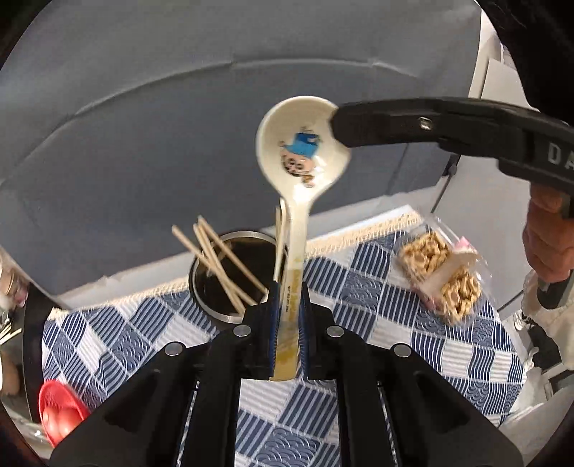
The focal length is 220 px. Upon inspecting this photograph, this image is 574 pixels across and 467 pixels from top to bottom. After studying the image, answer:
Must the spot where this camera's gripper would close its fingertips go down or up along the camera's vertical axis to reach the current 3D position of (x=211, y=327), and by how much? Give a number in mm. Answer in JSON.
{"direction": "down", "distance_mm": 112}

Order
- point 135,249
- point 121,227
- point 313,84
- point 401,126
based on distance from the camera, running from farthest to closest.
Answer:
point 135,249 > point 121,227 > point 313,84 > point 401,126

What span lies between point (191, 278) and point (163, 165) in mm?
166

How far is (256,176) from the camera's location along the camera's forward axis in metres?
0.334

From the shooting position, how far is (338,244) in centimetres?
42.5

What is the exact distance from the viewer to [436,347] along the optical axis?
0.912 feet

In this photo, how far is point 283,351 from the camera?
0.361 ft

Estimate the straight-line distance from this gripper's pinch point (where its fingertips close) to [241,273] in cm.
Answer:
12.3

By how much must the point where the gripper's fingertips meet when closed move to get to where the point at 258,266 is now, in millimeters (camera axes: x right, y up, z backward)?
(-30, -2, -109)

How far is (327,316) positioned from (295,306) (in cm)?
2.3

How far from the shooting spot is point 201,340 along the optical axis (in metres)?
0.296

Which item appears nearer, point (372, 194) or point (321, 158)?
point (321, 158)

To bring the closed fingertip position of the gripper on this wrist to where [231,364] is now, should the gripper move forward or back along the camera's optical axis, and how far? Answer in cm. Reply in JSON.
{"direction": "back", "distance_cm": 6.8}

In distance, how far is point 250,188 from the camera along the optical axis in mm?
346

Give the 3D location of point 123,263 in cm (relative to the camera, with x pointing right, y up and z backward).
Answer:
(-31.6, -5.9, -34.3)

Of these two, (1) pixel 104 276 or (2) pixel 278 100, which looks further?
(1) pixel 104 276

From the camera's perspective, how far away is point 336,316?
1.078ft

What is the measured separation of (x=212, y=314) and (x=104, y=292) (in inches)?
14.65

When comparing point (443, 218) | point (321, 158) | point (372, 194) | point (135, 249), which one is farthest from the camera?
point (443, 218)

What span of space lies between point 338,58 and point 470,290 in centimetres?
47.0

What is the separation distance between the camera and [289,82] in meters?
0.237

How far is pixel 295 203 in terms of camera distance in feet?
0.335

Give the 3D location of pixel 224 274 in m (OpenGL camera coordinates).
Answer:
(-0.063, -0.043, -0.220)

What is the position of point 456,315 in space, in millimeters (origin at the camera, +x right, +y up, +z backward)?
(295, -142, -277)

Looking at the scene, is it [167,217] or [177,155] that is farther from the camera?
[167,217]

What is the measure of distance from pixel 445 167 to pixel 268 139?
26.46 inches

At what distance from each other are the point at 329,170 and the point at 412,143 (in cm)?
43.7
